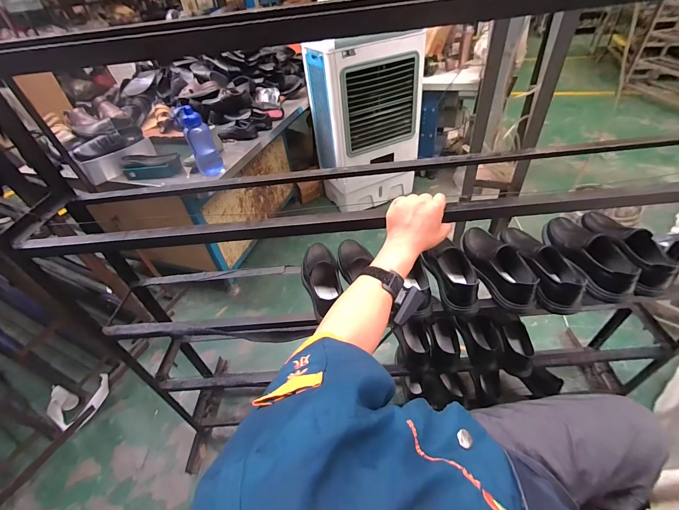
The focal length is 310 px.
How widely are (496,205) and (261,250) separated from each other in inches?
63.93

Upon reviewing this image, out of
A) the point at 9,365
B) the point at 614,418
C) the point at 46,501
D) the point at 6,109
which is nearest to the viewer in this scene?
the point at 614,418

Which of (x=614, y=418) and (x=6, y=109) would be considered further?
(x=6, y=109)

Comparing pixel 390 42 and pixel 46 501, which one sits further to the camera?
pixel 390 42

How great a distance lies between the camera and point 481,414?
54.5 centimetres

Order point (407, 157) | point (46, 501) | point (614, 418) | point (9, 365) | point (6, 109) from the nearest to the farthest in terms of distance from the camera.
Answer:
point (614, 418), point (6, 109), point (46, 501), point (9, 365), point (407, 157)

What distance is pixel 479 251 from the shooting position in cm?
79.8

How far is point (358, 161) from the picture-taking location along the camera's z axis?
1.91 metres

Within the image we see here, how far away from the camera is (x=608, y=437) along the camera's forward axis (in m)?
0.47

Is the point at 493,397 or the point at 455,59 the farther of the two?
the point at 455,59

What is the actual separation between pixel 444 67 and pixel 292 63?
3.546 feet

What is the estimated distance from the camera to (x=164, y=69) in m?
1.76

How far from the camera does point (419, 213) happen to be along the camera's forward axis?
52.4cm

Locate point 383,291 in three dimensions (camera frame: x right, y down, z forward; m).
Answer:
(0.066, 0.054, 0.463)

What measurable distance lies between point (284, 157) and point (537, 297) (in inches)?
67.57

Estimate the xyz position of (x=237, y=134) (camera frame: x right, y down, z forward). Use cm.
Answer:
(-50.7, -60.0, 153.5)

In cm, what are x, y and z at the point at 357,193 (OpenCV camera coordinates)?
(12.5, -42.0, 209.7)

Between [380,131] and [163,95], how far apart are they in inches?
52.32

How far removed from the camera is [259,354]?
142.2 centimetres

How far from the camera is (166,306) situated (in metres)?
1.69

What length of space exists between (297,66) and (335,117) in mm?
730

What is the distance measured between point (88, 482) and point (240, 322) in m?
1.03

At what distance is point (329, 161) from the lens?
6.636 feet
